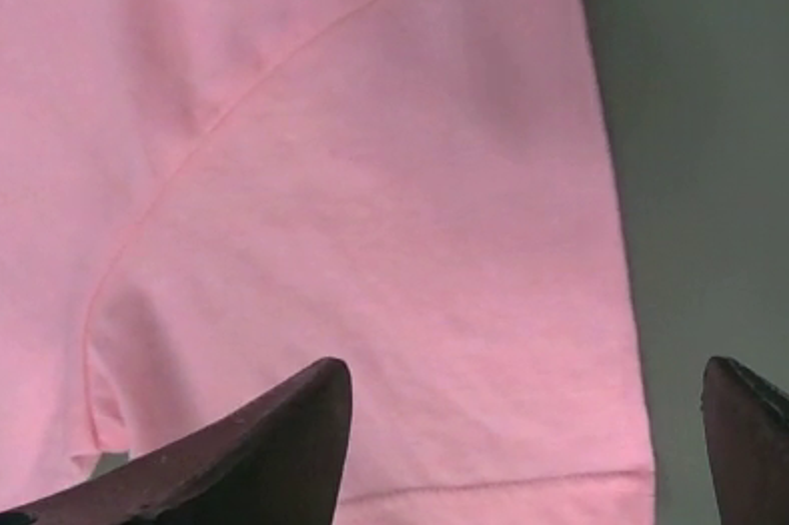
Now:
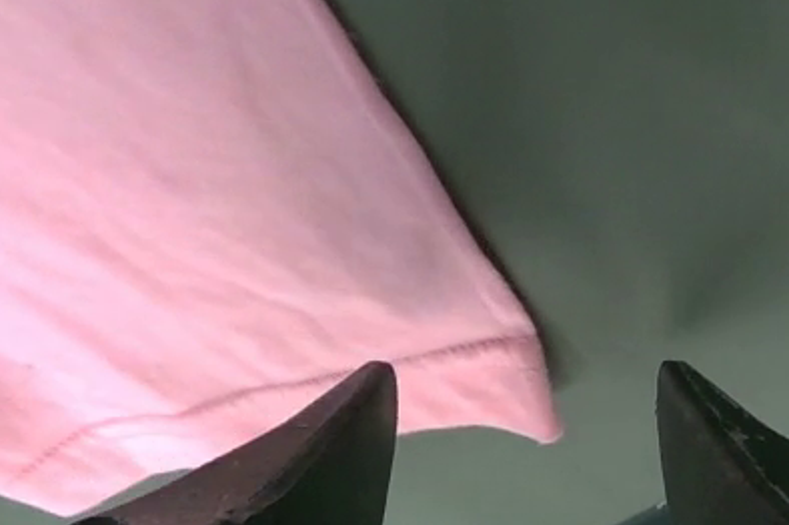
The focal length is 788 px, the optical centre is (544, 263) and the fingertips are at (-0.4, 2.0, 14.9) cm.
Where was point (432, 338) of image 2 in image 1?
[576, 464]
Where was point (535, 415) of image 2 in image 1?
out of view
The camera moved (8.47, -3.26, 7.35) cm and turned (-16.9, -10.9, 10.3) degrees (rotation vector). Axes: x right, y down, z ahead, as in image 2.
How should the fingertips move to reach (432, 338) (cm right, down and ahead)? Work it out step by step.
In image 1: (576, 464)
Lens distortion: small
Corrected for the turn = (576, 464) rotated by (16.9, 10.9, -10.3) degrees = (741, 208)
Shift in x = 741 - 432 = 309 px
Pixels from centre = 741 - 544 = 197 px
Depth = (focal length * move right - pixels from centre * move ahead) / shift = (788 * 8.47 - 197 * 7.35) / 309 = (6674.36 - 1447.95) / 309 = 5226.41 / 309 = 16.9 cm
Right of the camera = (x - centre x) * depth / focal length = (432 - 544) * 16.9 / 788 = -2.4 cm
Down from the camera = (y - centre y) * depth / focal length = (338 - 263) * 16.9 / 788 = 1.6 cm
Offset = (right, down, depth) - fingertips = (-2.4, 1.6, 16.9) - (-0.4, 2.0, 14.9) = (-2.0, -0.4, 2.0) cm
Is that point where the fingertips would close? no
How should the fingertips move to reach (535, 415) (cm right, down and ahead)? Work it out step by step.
In image 1: out of view, so can't triangulate
Depth by eye ~ 17.4 cm
Right of the camera = (x - centre x) * depth / focal length = (535 - 544) * 17.4 / 788 = -0.2 cm
Down from the camera = (y - centre y) * depth / focal length = (415 - 263) * 17.4 / 788 = 3.4 cm
Offset = (right, down, depth) - fingertips = (-0.2, 3.4, 17.4) - (-0.4, 2.0, 14.9) = (0.2, 1.4, 2.5) cm
Is that point where the fingertips would close? no
